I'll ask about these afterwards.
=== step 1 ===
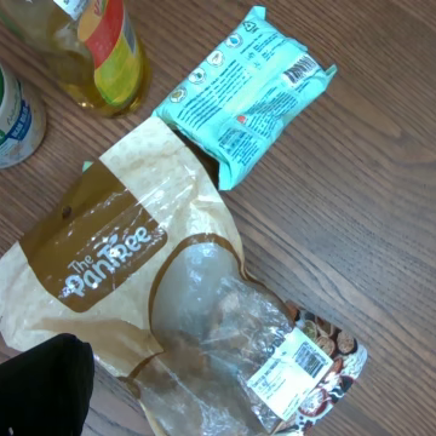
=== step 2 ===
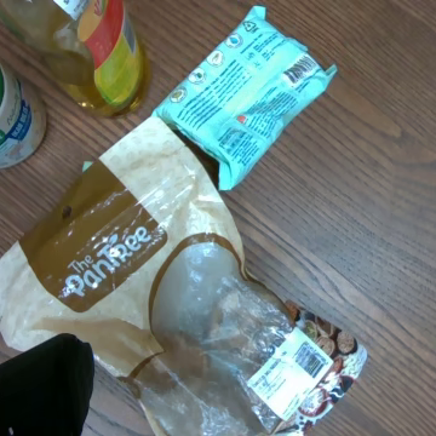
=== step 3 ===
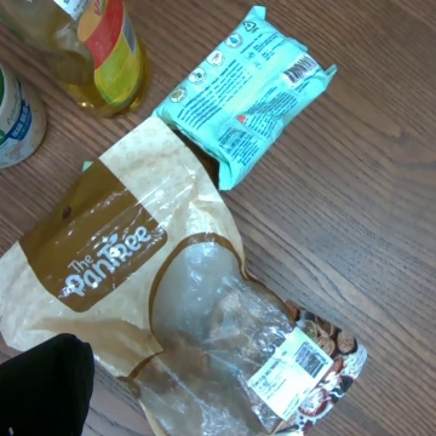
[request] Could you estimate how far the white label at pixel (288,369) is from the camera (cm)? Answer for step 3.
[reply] 25.3
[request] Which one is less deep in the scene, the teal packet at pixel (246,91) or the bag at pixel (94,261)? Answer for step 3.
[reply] bag
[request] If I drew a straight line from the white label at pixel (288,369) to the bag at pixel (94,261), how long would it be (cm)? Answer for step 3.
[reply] 13.7
